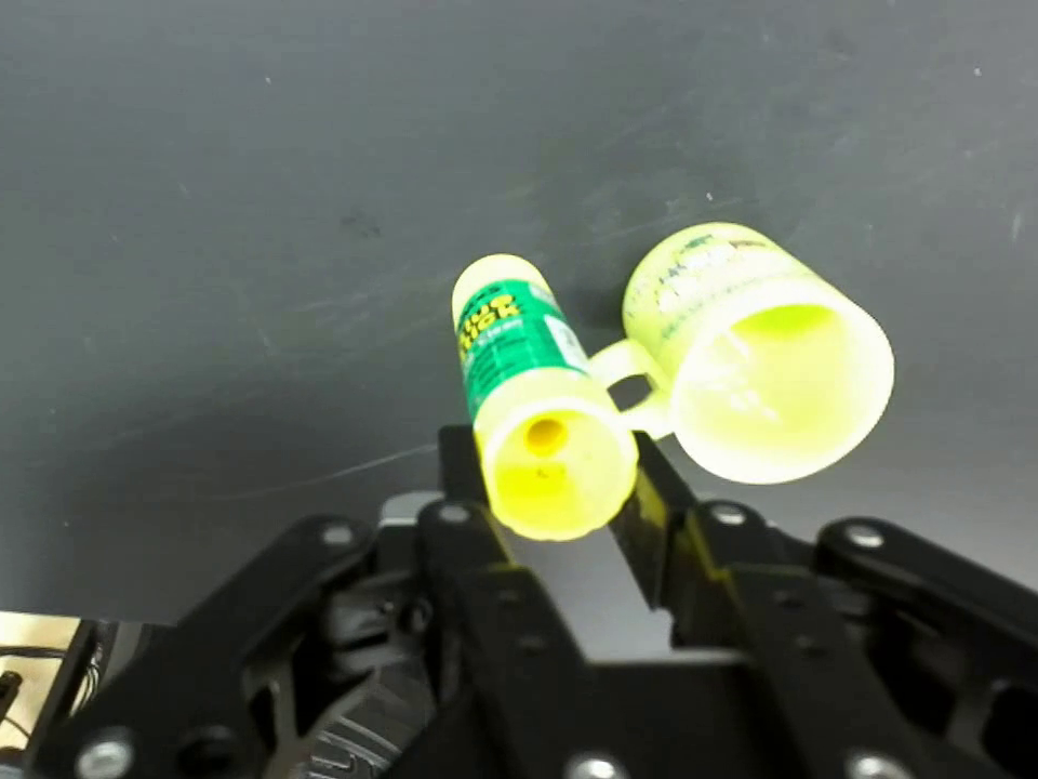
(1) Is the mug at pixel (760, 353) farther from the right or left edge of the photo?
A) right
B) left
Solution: B
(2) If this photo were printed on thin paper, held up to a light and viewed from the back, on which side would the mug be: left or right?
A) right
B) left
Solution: B
